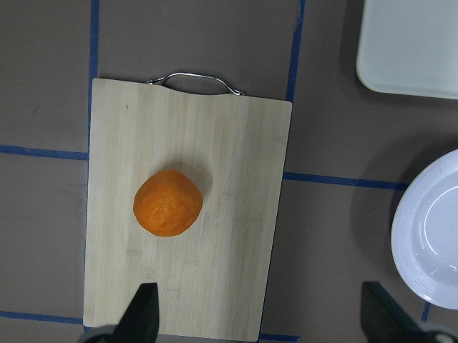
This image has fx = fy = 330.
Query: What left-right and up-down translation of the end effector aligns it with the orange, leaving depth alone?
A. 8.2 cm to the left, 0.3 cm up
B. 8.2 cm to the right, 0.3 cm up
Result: A. 8.2 cm to the left, 0.3 cm up
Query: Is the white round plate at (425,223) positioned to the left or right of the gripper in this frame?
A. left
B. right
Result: B. right
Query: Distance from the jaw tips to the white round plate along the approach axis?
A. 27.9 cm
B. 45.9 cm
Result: A. 27.9 cm
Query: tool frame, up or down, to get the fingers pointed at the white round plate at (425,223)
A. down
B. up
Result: A. down
